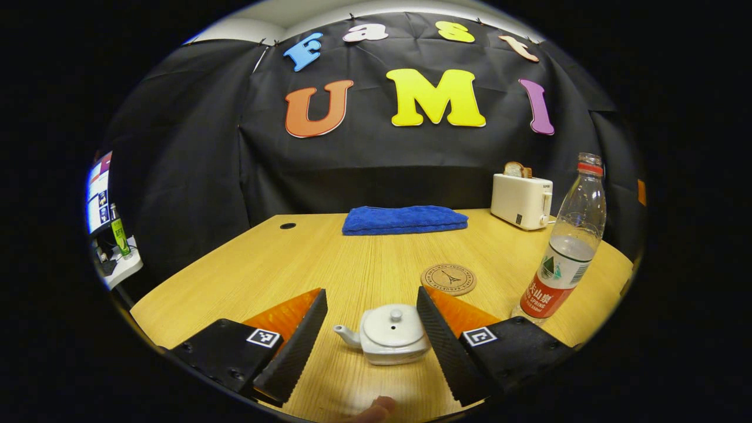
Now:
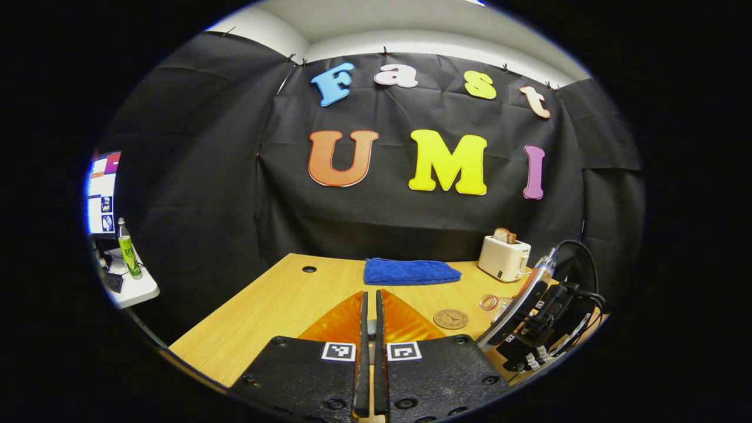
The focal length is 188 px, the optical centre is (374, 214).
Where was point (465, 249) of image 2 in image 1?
[472, 195]
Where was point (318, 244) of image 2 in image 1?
[304, 202]
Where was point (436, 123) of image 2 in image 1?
[413, 63]
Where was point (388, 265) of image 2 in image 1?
[374, 212]
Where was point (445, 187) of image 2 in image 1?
[435, 119]
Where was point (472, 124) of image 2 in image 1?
[454, 62]
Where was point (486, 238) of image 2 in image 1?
[496, 176]
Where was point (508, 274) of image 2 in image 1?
[530, 218]
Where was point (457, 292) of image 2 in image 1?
[462, 242]
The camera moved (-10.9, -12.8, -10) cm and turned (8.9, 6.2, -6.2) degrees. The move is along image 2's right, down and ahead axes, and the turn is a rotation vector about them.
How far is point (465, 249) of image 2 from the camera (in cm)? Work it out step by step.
In image 1: (472, 195)
Lens distortion: too large to triangulate
Estimated depth ≈ 74.1 cm
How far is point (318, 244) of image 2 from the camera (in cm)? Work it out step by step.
In image 1: (304, 202)
Lens distortion: small
With the camera's turn undone = (304, 202) rotated by (-8.9, -6.2, 6.2) degrees = (280, 222)
Shift in x = 280 - 318 = -38 px
Pixels from centre = 280 - 374 = -94 px
Depth = (focal length * move right - pixels from centre * move ahead) / shift = (188 * (-10.9) - (-94) * (-10)) / (-38) = (-2049.2 - 940) / (-38) = -2989.2 / (-38) = 78.7 cm
